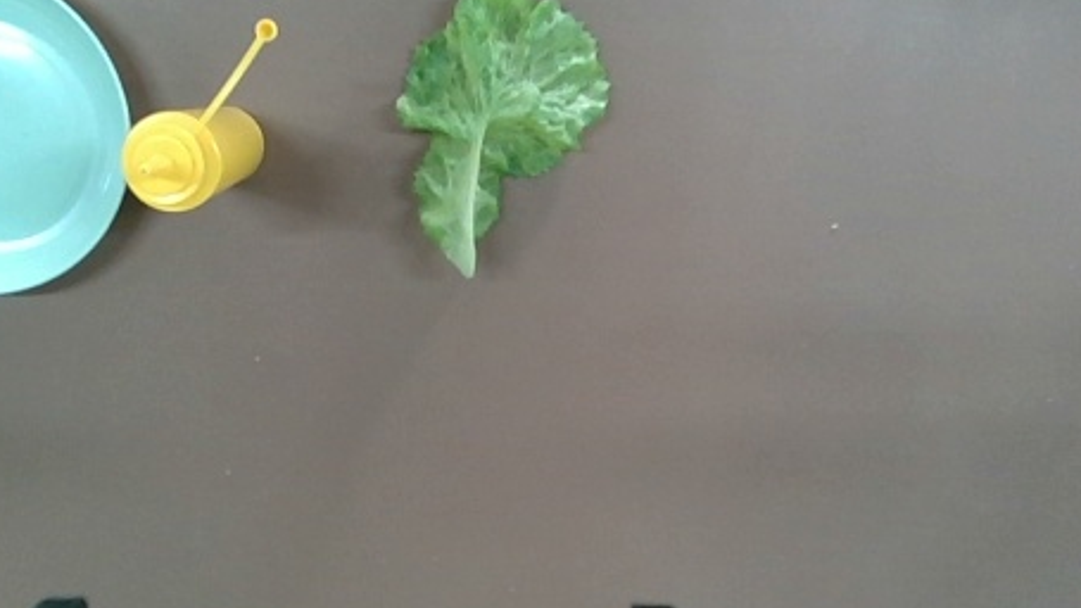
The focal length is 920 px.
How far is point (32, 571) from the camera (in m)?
0.638
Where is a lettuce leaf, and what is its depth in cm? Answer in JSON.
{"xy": [495, 110], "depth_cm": 54.9}
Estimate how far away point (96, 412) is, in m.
0.613
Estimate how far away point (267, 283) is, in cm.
59.4
